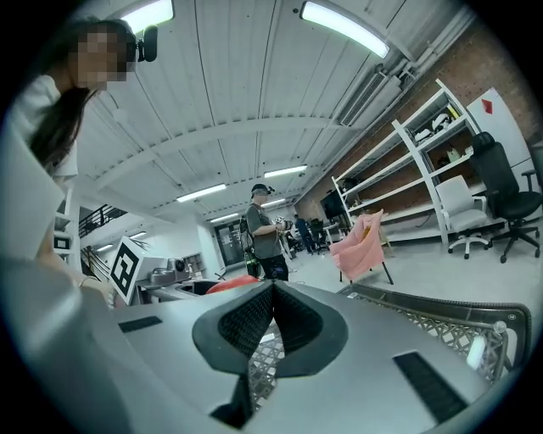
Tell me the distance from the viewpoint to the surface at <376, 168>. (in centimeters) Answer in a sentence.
The surface at <376, 168> lies at roughly 248.3 cm from the camera.
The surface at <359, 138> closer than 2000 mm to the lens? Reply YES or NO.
NO.
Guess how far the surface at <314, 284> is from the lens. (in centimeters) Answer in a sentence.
The z-distance from the camera to the surface at <314, 284> is 210.4 cm.
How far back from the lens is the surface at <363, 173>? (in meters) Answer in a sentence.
The camera is separated from the surface at <363, 173> by 2.890 m.
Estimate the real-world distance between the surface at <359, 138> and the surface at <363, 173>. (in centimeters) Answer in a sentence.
The actual distance between the surface at <359, 138> and the surface at <363, 173> is close to 90.8 cm.
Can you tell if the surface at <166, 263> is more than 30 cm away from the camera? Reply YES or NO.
NO.
